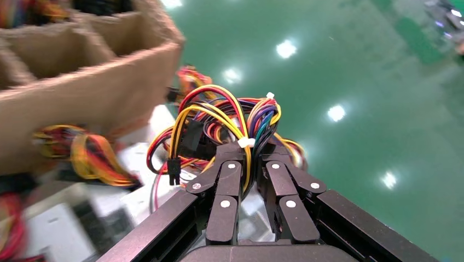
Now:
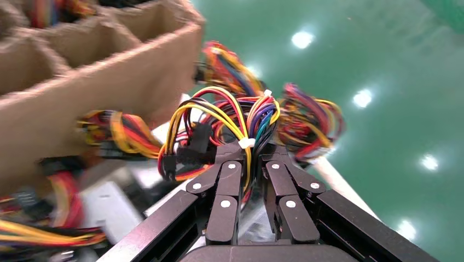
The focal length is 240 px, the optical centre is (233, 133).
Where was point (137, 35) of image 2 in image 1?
[110, 46]
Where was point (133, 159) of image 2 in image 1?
[92, 183]
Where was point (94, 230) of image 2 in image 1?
[36, 259]
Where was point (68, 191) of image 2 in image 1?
[11, 216]
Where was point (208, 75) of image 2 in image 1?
[180, 96]
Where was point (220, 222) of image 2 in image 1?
on the gripper
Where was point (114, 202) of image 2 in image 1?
[62, 227]
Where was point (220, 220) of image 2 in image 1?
on the gripper
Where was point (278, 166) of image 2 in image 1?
on the gripper
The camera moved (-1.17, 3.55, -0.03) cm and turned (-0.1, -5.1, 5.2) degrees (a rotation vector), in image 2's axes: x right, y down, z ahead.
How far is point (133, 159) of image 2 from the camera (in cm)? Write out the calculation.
Same point in image 1: (92, 183)
Lens distortion: small
Corrected for the turn = (92, 183) rotated by (0.1, 5.1, -5.2) degrees = (124, 191)
Shift in y = 191 - 159 = 32 px
Pixels from centre = 191 - 133 = 58 px
Depth = (focal length · move down - pixels from centre · move ahead) / shift = (240 · 3.55 - 58 · (-0.03)) / 32 = (852 - (-1.74)) / 32 = 853.74 / 32 = 26.7 cm
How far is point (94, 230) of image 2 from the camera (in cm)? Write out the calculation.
Same point in image 1: (36, 259)
Lens distortion: small
Corrected for the turn = (36, 259) rotated by (0.1, 5.1, -5.2) degrees = (81, 266)
Shift in y = 266 - 230 = 36 px
Pixels from centre = 266 - 133 = 133 px
Depth = (focal length · move down - pixels from centre · move ahead) / shift = (240 · 3.55 - 133 · (-0.03)) / 36 = (852 - (-3.99)) / 36 = 855.99 / 36 = 23.8 cm
